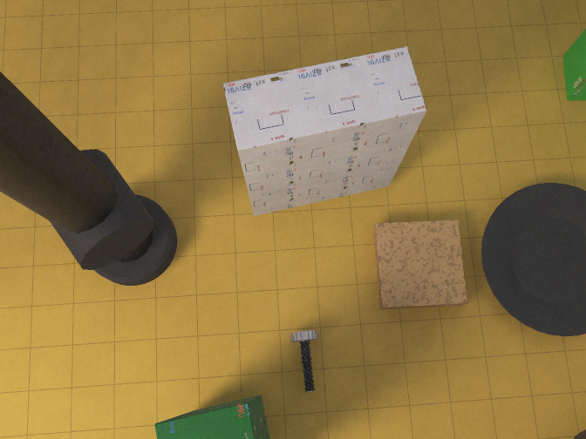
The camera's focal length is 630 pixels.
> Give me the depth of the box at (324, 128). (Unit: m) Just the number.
0.490
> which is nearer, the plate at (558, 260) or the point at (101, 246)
point at (101, 246)
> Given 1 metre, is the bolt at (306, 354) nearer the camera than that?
yes
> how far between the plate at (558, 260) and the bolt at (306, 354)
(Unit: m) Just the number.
0.292
